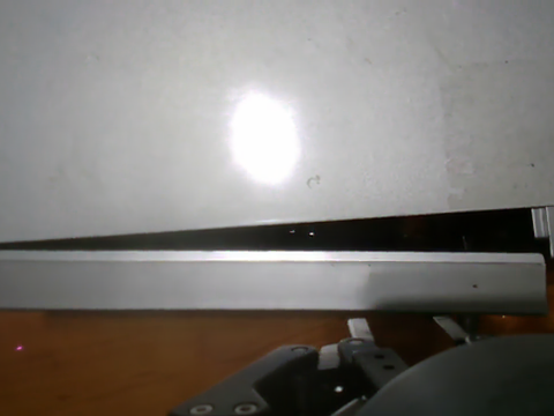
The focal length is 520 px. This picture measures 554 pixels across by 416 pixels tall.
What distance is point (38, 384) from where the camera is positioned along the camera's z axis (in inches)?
20.85

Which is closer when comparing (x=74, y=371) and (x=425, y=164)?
(x=425, y=164)

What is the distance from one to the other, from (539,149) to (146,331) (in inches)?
16.08

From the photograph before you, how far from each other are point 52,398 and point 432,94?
1.557 ft

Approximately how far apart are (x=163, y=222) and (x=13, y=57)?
0.353 ft

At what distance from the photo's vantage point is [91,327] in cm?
52.7

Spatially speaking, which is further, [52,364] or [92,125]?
[52,364]

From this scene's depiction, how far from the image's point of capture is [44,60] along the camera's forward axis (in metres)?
0.258

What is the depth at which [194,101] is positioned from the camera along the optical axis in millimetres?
250

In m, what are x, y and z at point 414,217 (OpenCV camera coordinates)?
(0.066, 0.005, 0.245)

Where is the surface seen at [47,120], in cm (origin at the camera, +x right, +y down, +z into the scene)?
(-10.8, -4.1, 25.7)

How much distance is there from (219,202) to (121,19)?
0.325ft

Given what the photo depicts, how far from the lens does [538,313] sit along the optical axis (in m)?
0.228

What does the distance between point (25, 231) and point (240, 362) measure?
12.01 inches

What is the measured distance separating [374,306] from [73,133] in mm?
163

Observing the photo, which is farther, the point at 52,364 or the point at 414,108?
the point at 52,364

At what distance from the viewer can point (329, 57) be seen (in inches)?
9.62

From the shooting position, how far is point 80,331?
0.528 m

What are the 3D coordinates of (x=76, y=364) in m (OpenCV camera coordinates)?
(-0.195, 0.153, 0.527)

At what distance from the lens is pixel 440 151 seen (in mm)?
238

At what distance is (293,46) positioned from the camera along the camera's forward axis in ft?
0.808
